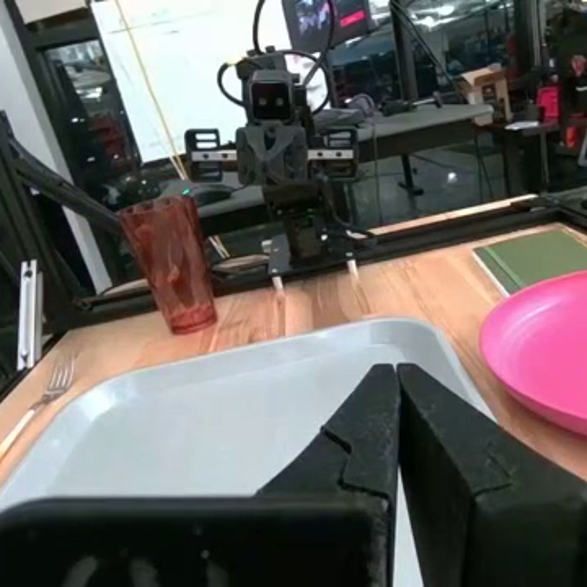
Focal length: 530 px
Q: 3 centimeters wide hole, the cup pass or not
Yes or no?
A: no
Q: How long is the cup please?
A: approximately 16.2 centimeters
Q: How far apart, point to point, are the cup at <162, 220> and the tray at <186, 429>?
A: approximately 25.8 centimeters
